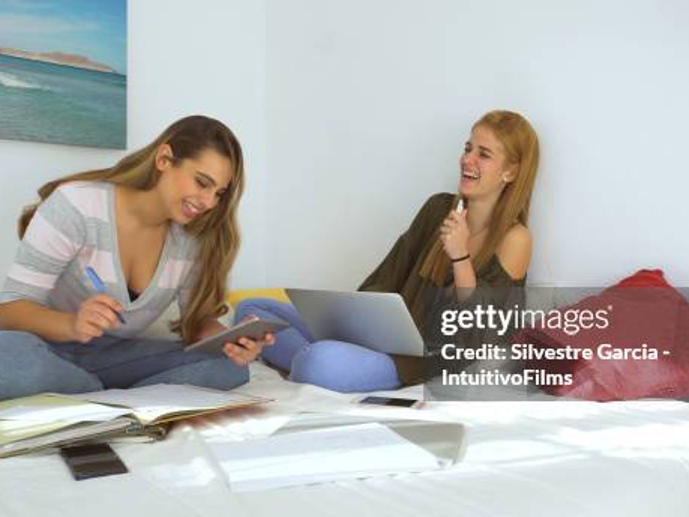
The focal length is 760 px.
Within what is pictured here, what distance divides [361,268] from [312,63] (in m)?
0.78

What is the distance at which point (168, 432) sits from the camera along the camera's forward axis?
1.11m

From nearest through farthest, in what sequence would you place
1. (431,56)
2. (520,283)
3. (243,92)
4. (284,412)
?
(284,412)
(520,283)
(431,56)
(243,92)

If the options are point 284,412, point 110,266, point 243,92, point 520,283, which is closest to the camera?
point 284,412

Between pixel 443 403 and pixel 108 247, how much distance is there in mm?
711

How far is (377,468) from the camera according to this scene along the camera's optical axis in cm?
90

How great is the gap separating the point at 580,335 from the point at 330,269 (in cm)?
123

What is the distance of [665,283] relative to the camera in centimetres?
166

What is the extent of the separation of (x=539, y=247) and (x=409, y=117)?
0.64 meters

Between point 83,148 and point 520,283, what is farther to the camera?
point 83,148

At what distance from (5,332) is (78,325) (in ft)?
0.47

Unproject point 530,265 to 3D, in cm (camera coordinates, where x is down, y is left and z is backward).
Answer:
(2, -49, -202)

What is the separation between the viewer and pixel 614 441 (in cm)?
109

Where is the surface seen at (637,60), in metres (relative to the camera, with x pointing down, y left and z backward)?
(-0.46, -0.69, -1.79)

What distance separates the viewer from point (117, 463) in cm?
92

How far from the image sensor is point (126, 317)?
1.54 m

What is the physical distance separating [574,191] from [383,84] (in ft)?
2.65

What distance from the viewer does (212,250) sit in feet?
5.29

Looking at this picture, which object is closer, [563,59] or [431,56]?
[563,59]

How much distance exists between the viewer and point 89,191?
1498 millimetres

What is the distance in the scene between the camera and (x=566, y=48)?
1941 millimetres

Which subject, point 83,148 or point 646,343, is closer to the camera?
point 646,343

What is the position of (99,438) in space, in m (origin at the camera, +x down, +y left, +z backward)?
(0.24, 0.33, -1.01)
